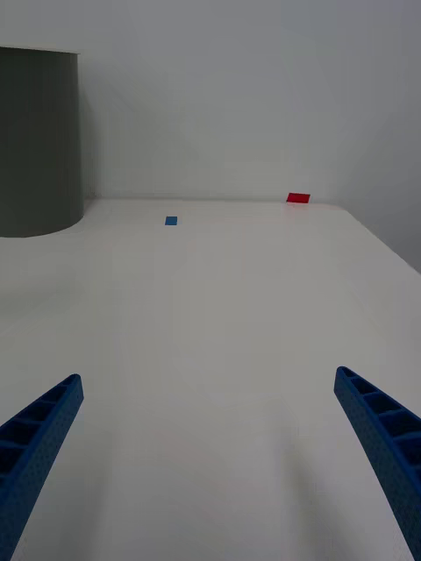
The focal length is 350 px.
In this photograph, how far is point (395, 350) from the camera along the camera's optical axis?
324 millimetres

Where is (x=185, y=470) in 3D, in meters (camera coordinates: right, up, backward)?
(-0.013, -0.118, -0.216)

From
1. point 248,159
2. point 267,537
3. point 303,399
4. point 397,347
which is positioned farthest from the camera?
point 248,159

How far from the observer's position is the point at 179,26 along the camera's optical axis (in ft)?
1.688

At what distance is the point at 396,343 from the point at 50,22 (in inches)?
24.74

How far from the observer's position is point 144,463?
0.715 feet

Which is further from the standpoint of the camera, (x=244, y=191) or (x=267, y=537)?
(x=244, y=191)

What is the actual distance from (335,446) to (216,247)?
1.029 feet

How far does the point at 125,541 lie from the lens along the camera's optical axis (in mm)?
181

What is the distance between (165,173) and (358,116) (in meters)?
0.358

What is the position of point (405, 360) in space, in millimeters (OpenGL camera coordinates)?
(182, -71, -313)

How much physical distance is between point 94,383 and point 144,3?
1.762 feet

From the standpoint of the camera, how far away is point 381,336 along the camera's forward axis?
341mm

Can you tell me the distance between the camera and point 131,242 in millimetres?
491

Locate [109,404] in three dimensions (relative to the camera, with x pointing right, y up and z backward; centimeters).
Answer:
(-7.2, -9.0, -25.5)

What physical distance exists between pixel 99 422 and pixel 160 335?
10.2 cm

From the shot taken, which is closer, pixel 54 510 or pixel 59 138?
pixel 54 510

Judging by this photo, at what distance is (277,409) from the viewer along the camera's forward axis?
25.9 centimetres

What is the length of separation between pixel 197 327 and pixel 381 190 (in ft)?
1.791

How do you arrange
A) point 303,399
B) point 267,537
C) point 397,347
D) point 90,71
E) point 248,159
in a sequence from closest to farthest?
point 267,537 < point 303,399 < point 397,347 < point 90,71 < point 248,159

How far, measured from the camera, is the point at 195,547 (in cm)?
18.1

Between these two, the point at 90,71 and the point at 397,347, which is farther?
the point at 90,71

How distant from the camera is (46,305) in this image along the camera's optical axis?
0.355 meters
